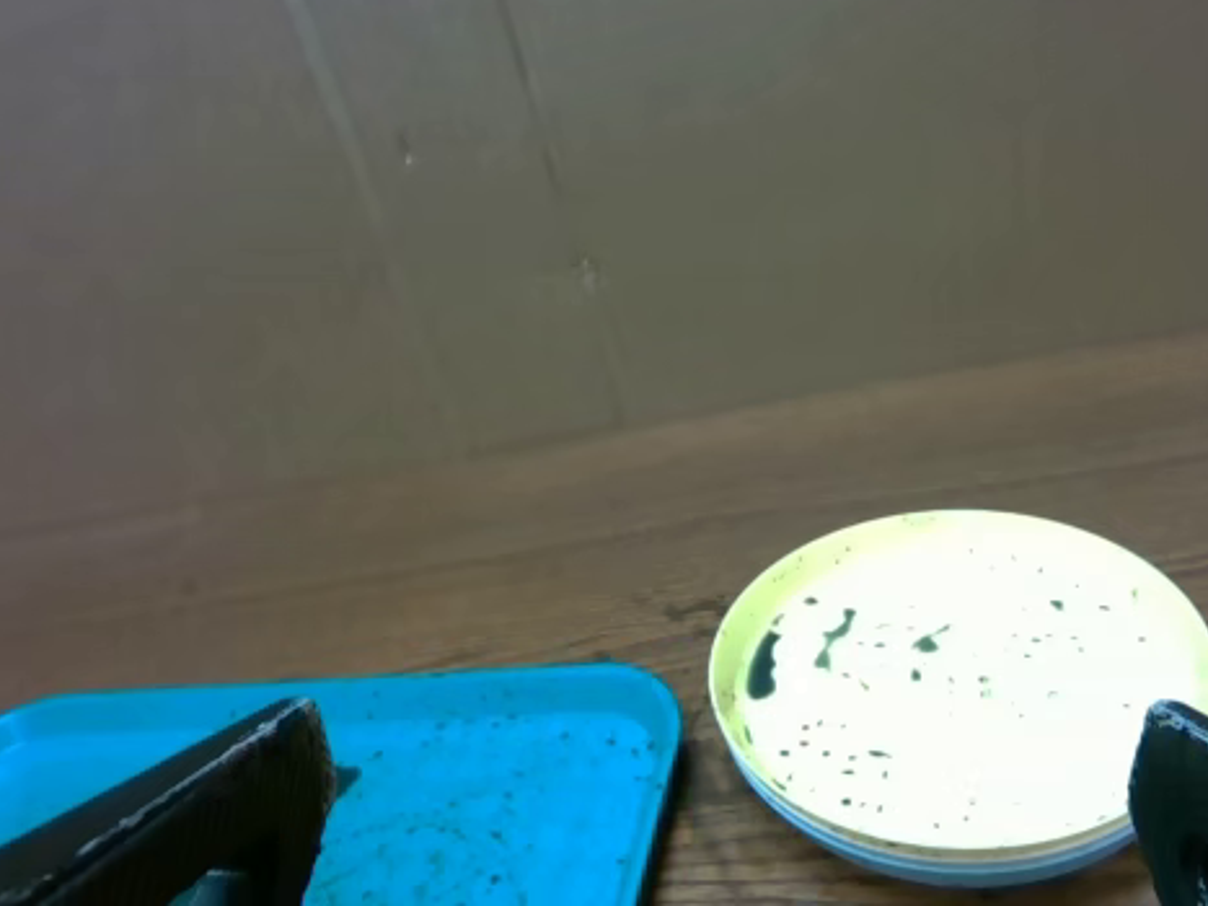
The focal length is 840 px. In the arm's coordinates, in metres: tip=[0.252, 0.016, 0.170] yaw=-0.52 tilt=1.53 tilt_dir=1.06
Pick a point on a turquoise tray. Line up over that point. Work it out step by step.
Turquoise tray: at (503, 803)
Going straight down, the gripper lands: below the image
Gap right in the image ≈ -0.134 m
Gap up in the image ≈ 0.162 m
Image right, in the arm's axes = (cos(yaw), sin(yaw)) = (cos(-0.52), sin(-0.52)) = (0.868, -0.497)
Image up, in the arm's axes = (-sin(yaw), cos(yaw)) = (0.497, 0.868)
Move = gap right × image right + gap up × image up = -0.134 × (0.868, -0.497) + 0.162 × (0.497, 0.868) = (-0.036, 0.207) m
Target = tip + move = (0.252, 0.016) + (-0.036, 0.207) = (0.216, 0.223) m
Distance to move = √((-0.036)² + 0.207²) = 0.210 m
Already lined up (within 0.02 m)? 0.210 ≥ 0.02, so no
